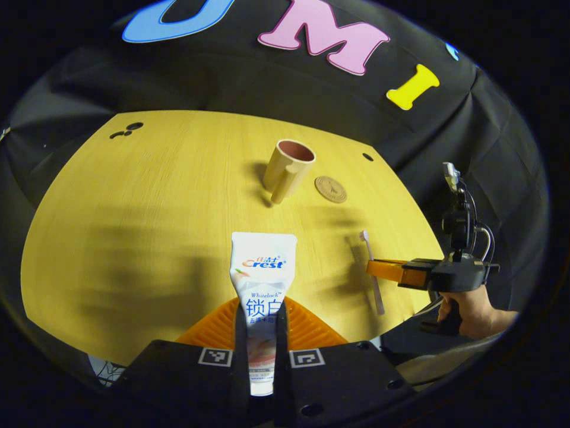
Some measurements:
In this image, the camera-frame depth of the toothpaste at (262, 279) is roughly 12.4 cm.
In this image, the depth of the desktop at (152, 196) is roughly 26.9 cm.
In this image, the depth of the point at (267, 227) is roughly 32.3 cm.
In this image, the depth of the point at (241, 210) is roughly 32.4 cm.
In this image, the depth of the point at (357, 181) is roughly 54.0 cm.
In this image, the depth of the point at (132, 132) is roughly 33.9 cm.
